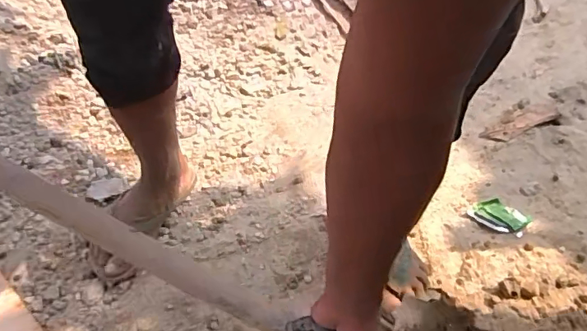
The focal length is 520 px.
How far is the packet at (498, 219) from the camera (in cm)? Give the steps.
Opposite edges: (470, 206), (520, 236)
Actual size ~ 10.7 cm
Size in pixels = sqrt((520 - 470)**2 + (236 - 206)**2) = 58 px
Distance from the camera = focal length * actual size / size in pixels = 520 * 10.7 / 58 = 95.9 cm
